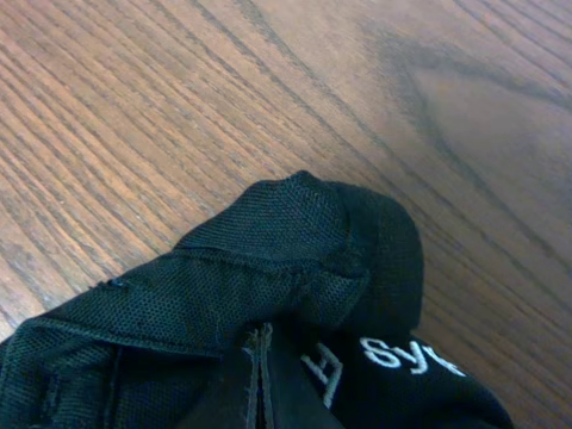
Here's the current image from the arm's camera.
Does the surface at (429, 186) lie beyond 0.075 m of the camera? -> Yep
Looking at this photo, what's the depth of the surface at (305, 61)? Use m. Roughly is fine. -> 0.18
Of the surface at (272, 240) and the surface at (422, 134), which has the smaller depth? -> surface at (272, 240)
